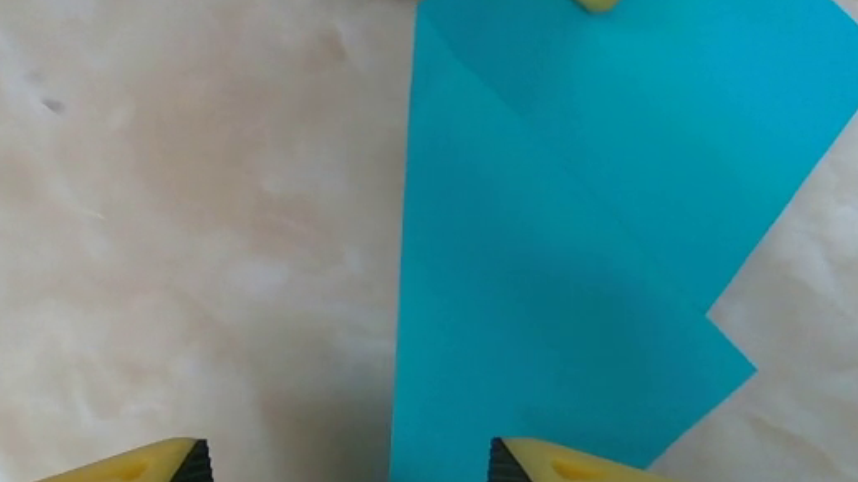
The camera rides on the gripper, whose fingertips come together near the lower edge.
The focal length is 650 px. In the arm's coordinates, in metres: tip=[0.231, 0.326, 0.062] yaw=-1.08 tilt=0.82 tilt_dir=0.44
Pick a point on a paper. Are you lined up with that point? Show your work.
Paper: at (603, 163)
Spot straight below the gripper: (337, 472)
Error right in the image ≈ 0.059 m
Error up in the image ≈ 0.064 m
Image right, in the arm's axes = (cos(yaw), sin(yaw)) = (cos(-1.08), sin(-1.08)) = (0.471, -0.882)
Image up, in the arm's axes = (-sin(yaw), cos(yaw)) = (0.882, 0.471)
Move = error right × image right + error up × image up = 0.059 × (0.471, -0.882) + 0.064 × (0.882, 0.471) = (0.084, -0.022) m
Target = tip + move = (0.231, 0.326) + (0.084, -0.022) = (0.315, 0.304) m
Distance to move = √(0.084² + (-0.022)²) = 0.087 m
Lined up (within 0.02 m)? 0.087 ≥ 0.02, so no
